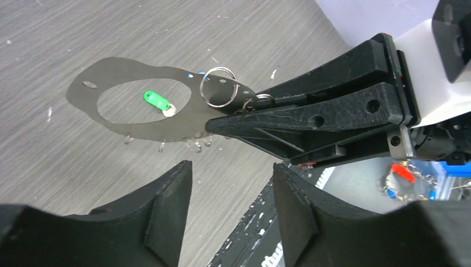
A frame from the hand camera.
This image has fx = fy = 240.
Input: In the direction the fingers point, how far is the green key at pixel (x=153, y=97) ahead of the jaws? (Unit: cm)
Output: 25.5
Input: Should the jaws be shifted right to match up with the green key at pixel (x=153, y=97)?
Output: No
